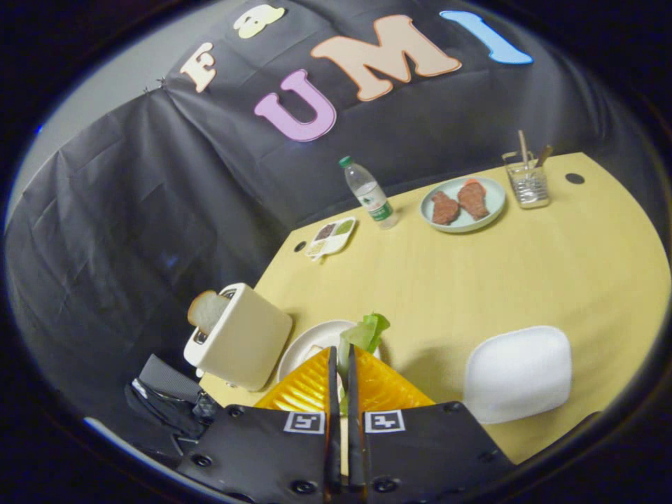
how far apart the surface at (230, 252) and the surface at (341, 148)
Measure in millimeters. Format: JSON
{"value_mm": 715}
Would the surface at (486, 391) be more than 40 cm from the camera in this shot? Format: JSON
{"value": false}
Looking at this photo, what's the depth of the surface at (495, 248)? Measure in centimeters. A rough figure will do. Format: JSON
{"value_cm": 36}
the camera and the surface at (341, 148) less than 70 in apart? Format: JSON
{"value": true}
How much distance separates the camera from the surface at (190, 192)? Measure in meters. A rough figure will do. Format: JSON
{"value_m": 0.90}
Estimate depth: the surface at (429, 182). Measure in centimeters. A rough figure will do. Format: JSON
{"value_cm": 74}
